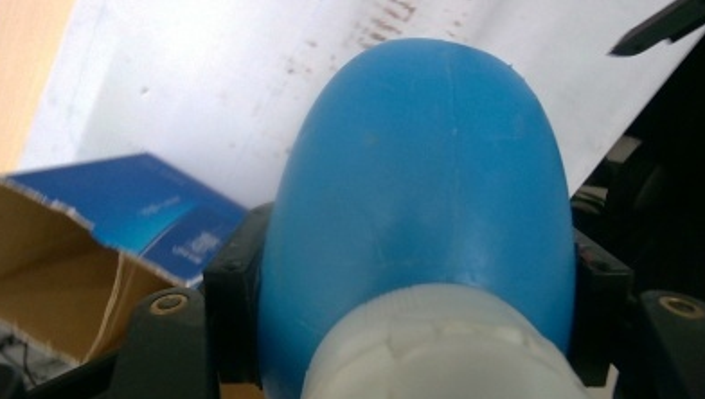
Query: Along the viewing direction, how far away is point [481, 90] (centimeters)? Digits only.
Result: 8.4
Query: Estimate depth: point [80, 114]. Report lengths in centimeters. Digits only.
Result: 40.3
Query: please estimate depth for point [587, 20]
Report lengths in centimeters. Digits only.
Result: 33.7
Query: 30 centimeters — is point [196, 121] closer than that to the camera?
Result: no
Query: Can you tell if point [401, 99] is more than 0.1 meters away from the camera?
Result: no
